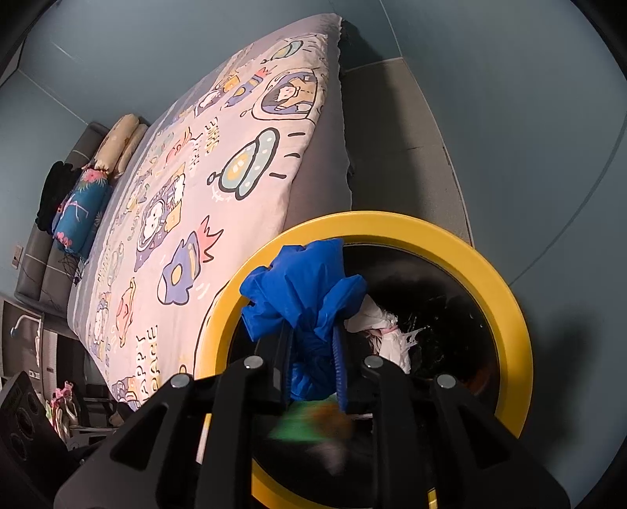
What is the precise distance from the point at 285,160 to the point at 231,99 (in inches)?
17.70

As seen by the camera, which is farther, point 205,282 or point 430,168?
point 430,168

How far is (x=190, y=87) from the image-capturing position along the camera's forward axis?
52.10 inches

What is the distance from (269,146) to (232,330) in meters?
0.330

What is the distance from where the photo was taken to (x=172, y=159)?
67.0cm

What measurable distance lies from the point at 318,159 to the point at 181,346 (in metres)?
0.390

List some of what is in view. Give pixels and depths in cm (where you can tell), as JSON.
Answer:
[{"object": "bin", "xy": [510, 313], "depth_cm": 10.7}, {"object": "green snack wrapper", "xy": [310, 423]}]

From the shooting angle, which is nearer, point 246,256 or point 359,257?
point 359,257

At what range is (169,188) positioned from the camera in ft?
1.893

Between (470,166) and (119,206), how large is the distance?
4.874ft

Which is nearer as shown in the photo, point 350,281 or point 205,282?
point 350,281

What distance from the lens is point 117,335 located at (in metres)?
0.478

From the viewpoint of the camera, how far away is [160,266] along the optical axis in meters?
0.450

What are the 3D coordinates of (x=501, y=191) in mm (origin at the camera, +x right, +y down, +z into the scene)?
(339, -114, 325)

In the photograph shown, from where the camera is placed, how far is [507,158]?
26.4cm

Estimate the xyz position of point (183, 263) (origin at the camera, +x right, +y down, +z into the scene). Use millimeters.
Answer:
(-239, 17, 398)

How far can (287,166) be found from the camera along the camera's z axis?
36.5 cm

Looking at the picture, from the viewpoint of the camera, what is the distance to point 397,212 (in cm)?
74.8
